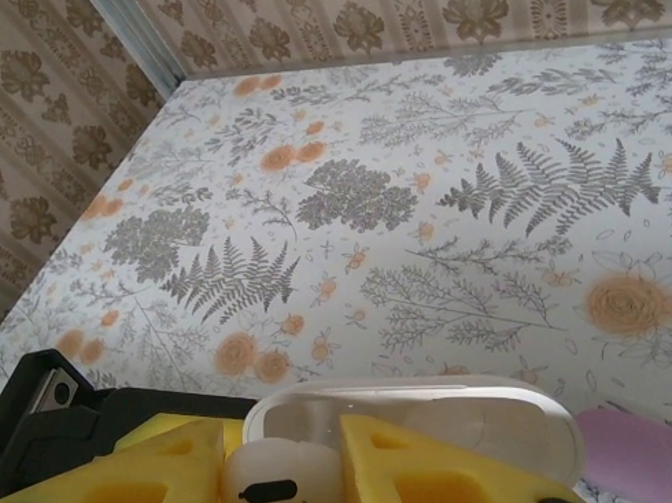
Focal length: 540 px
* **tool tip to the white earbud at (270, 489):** 13 millimetres
